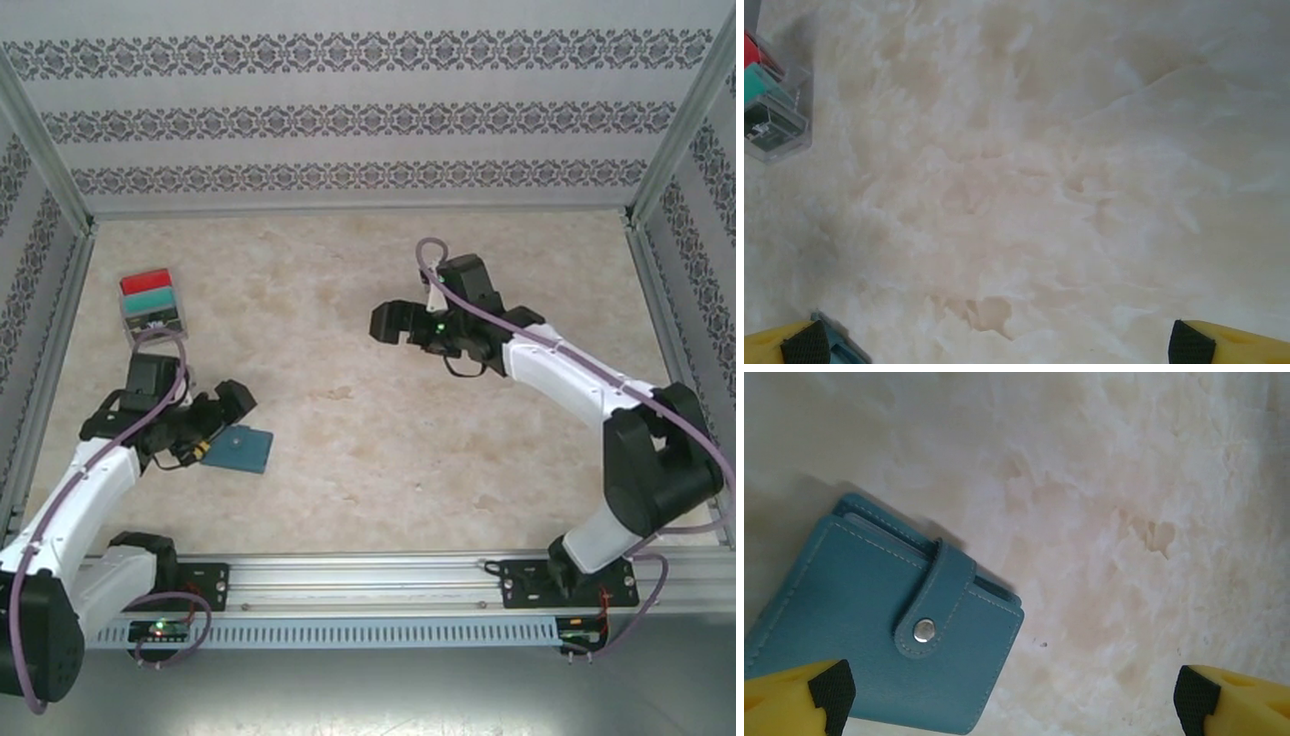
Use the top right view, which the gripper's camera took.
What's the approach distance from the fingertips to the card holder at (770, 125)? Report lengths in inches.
13.1
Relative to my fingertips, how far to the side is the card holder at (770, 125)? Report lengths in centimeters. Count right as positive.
-25.5
